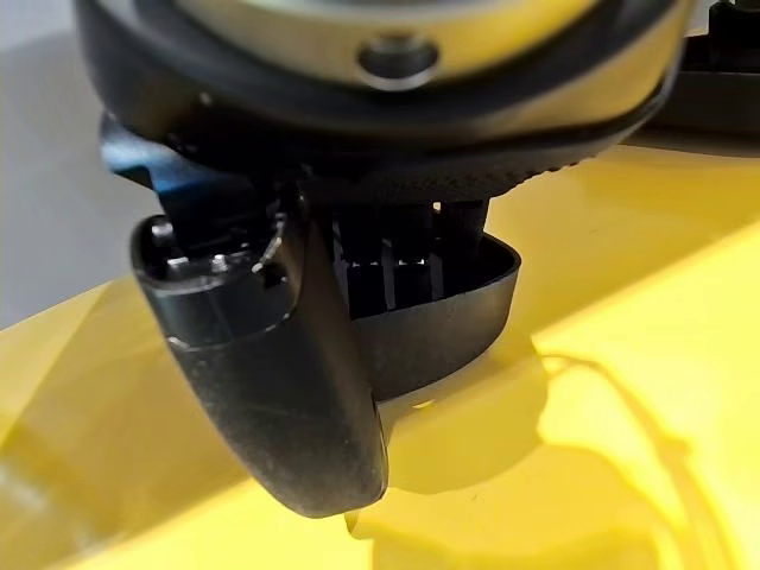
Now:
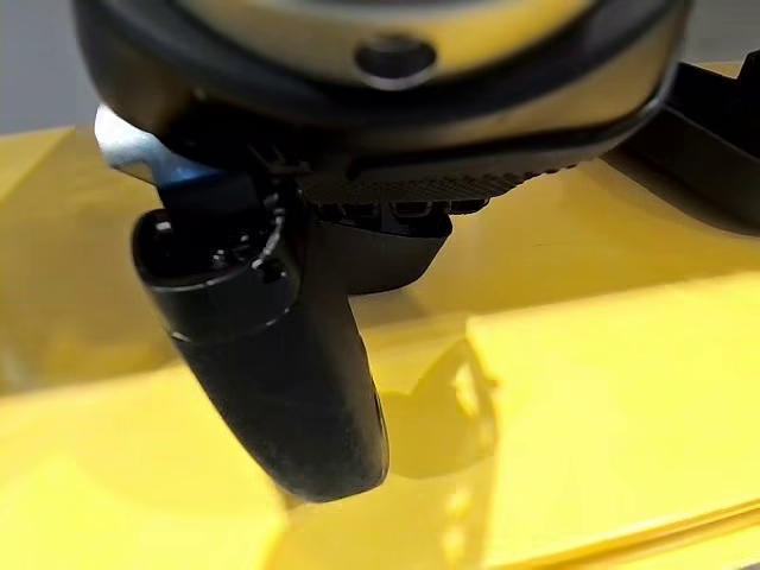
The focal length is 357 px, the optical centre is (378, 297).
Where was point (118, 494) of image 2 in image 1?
out of view
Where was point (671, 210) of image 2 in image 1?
[715, 158]
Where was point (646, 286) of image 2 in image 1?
[740, 229]
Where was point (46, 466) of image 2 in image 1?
out of view
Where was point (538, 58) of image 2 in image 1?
on the gripper
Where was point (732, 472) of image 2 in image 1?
out of view
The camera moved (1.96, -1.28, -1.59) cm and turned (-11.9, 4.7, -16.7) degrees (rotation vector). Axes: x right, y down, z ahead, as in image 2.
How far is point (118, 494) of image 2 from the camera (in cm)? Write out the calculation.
In image 1: out of view, so can't triangulate
Depth ≈ 13.4 cm
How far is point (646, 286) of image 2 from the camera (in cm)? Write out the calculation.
In image 1: (740, 229)
Lens distortion: small
With the camera's turn undone = (740, 229) rotated by (11.9, -4.7, 16.7) degrees = (709, 259)
Disparity in x = 709 − 646 = 63 px
Pixels from centre = 709 − 378 = 331 px
Depth = (focal length × move right − pixels from centre × move ahead) / disparity = (357 × 1.96 − 331 × (-1.59)) / 63 = (699.72 − (-526.29)) / 63 = 1226.01 / 63 = 19.5 cm
